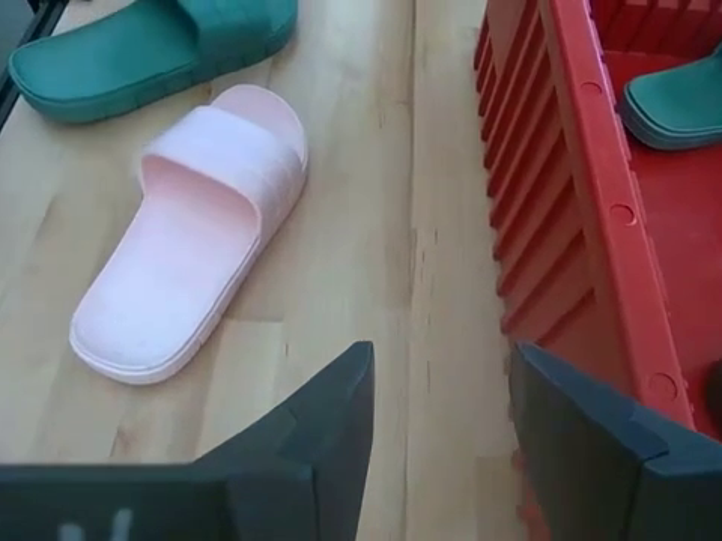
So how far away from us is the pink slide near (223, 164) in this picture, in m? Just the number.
0.331
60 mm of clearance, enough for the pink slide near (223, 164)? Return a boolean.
false
